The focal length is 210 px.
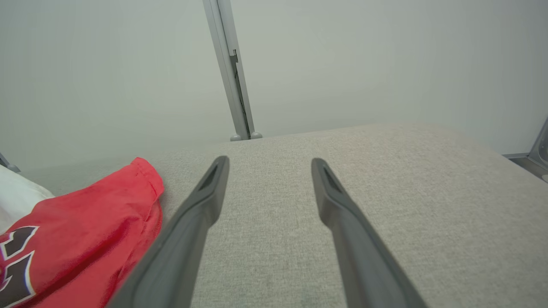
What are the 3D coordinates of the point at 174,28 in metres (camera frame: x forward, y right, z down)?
(0.546, -0.263, -0.329)

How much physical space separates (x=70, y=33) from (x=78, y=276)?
0.709 meters

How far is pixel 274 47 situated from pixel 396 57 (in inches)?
13.15

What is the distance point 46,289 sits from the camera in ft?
0.521

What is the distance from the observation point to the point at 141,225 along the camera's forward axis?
0.199 m

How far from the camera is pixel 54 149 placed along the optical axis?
757 millimetres

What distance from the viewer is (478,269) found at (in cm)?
15.5

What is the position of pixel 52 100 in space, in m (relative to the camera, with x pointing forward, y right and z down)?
(0.656, -0.726, -0.169)

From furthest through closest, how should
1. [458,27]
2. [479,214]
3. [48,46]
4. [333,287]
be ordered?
1. [48,46]
2. [458,27]
3. [479,214]
4. [333,287]

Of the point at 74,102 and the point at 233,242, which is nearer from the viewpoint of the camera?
the point at 233,242

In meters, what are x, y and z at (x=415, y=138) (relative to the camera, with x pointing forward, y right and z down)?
(0.329, 0.225, -0.021)

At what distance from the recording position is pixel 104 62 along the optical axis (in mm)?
593

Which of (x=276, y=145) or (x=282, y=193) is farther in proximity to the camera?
(x=276, y=145)

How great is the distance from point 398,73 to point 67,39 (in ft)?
3.088

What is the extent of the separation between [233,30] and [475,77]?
695mm

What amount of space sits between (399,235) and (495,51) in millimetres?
708

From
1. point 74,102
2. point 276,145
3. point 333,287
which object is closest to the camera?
point 333,287

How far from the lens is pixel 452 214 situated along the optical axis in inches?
7.90

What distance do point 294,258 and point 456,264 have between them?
12.9 centimetres

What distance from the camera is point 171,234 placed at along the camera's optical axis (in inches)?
2.57

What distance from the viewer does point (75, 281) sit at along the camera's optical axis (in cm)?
16.3

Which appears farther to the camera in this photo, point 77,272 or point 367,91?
point 367,91

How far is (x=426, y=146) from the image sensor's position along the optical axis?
306mm
